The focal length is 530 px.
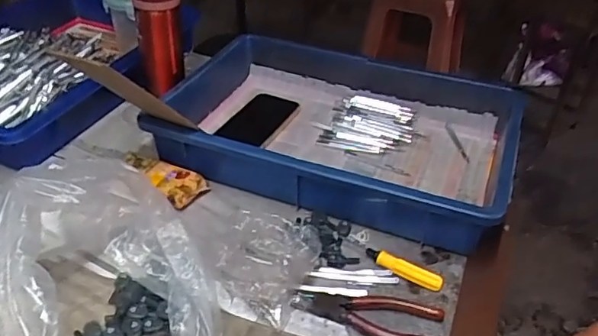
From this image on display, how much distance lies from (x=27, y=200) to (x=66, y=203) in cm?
3.3

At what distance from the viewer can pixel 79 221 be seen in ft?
1.627

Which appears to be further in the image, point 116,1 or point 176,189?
point 116,1

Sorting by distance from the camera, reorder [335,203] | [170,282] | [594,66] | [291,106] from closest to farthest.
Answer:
1. [170,282]
2. [335,203]
3. [291,106]
4. [594,66]

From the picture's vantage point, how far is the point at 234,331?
0.480 metres

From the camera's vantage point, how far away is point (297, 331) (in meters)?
0.488

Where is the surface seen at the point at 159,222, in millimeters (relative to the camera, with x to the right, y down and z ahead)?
(-136, 53, 513)

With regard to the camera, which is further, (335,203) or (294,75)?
(294,75)

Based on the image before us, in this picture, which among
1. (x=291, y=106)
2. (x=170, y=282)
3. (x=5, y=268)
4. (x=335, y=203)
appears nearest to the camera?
(x=5, y=268)

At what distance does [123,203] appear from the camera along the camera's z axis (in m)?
0.496

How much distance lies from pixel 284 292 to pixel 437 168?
261 mm

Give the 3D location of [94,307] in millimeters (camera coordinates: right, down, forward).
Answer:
(-196, 133, 504)

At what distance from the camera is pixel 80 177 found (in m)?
0.471

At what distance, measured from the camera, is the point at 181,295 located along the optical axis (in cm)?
48.5

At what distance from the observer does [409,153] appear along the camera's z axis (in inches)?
26.87

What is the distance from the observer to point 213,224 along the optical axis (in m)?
0.600

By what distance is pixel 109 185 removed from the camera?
0.482 metres

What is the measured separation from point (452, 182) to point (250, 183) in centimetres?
24.3

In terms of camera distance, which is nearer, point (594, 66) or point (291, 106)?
point (291, 106)

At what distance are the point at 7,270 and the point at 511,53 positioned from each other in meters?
1.660

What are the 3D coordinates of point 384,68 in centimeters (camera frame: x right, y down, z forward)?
(11.9, -13.8, 73.2)

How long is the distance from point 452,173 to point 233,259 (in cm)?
30.7

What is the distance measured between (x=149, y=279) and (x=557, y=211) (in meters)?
1.207
